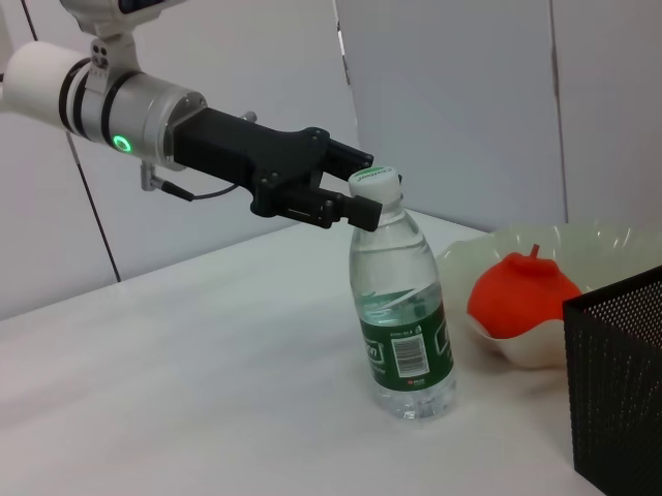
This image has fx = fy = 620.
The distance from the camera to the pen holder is 13 in.
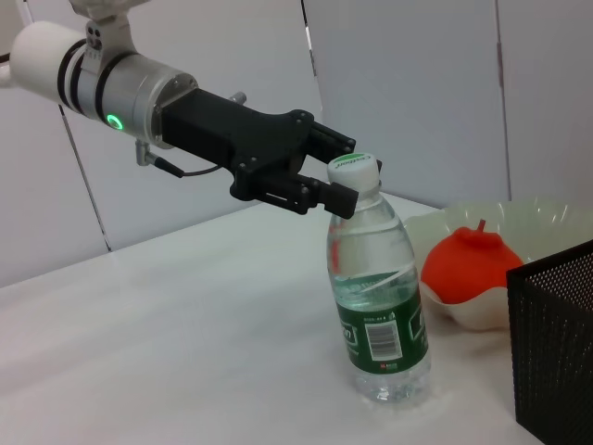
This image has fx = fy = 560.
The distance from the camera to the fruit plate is 22 in.
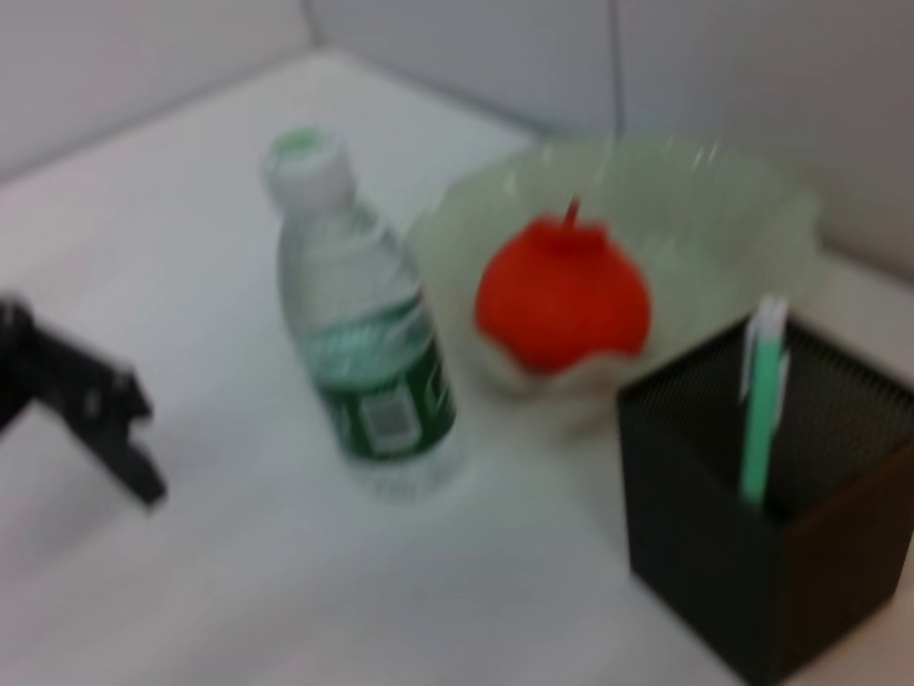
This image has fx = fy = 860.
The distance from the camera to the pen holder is 10 in.
